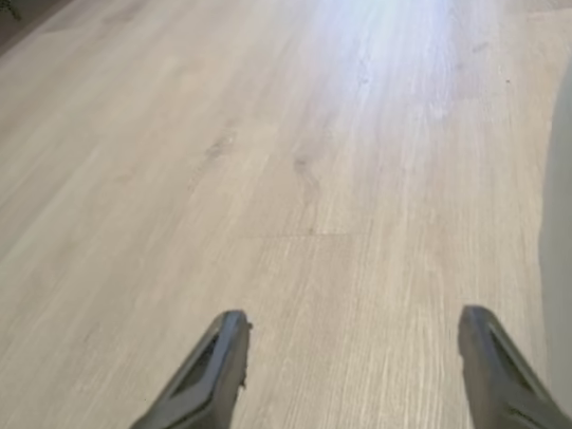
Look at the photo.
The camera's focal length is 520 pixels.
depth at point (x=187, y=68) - 117 centimetres
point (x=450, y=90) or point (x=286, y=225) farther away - Point (x=450, y=90)
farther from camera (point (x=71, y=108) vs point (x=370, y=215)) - Point (x=71, y=108)
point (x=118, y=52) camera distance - 134 centimetres
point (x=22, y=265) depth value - 79 centimetres
